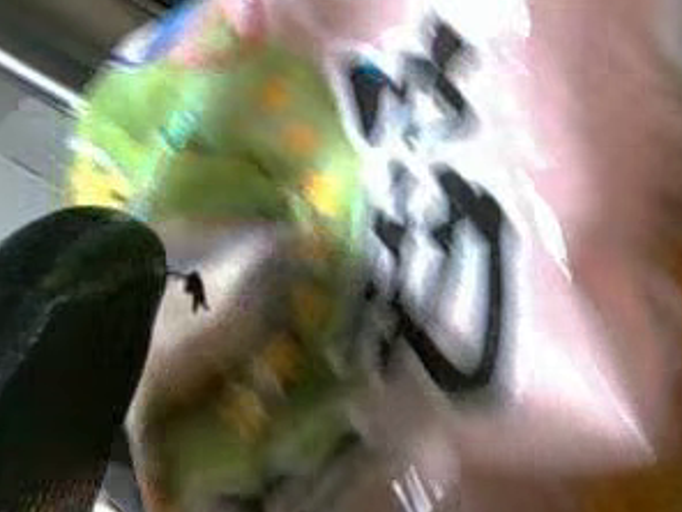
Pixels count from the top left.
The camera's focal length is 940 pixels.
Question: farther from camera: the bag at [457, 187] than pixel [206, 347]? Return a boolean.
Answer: false

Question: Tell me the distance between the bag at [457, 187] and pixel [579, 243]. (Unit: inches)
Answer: 0.6

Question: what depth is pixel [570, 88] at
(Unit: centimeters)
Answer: 7.1

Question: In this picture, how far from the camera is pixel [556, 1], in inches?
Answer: 2.8

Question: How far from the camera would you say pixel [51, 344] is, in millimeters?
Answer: 77

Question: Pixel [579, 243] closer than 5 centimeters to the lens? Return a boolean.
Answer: false

